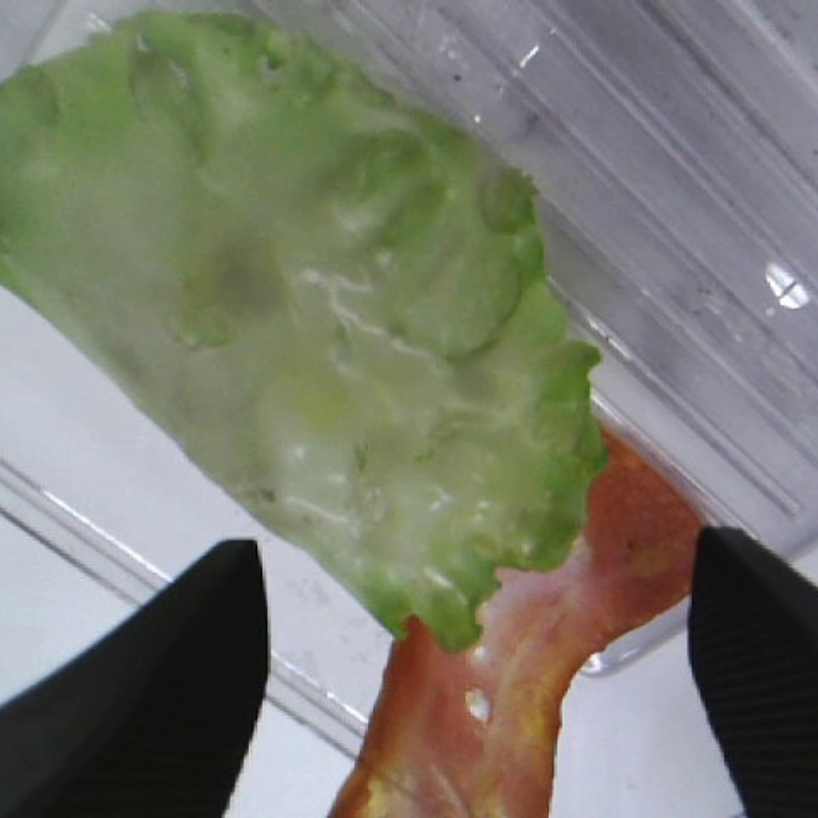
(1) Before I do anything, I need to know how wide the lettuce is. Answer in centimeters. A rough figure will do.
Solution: 7cm
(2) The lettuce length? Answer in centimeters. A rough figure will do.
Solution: 11cm
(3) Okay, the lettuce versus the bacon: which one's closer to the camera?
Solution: the lettuce
